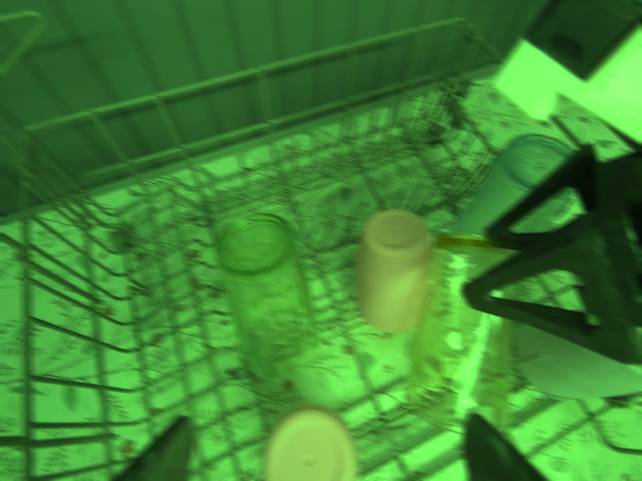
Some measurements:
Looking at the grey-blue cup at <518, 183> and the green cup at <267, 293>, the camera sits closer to the green cup.
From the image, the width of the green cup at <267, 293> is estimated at 6.4 cm.
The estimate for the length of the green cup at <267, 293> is 15.5 cm.
